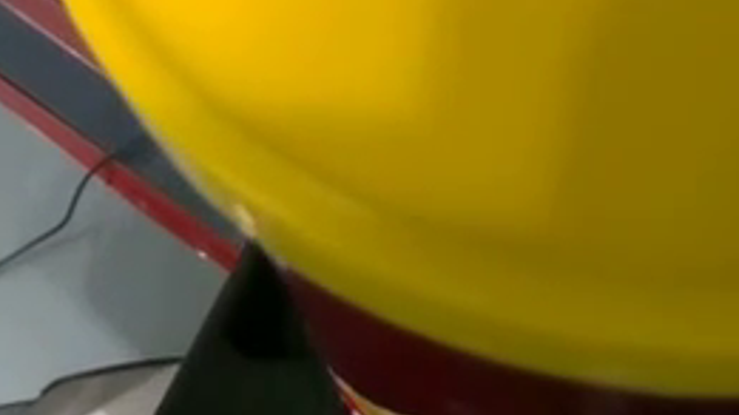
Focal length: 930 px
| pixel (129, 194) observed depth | 1.20 m |
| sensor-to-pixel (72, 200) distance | 1.27 m |
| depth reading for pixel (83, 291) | 1.25 m |
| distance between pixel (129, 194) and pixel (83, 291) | 0.15 m |
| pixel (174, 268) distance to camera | 1.23 m |
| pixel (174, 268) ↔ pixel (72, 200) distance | 0.17 m |
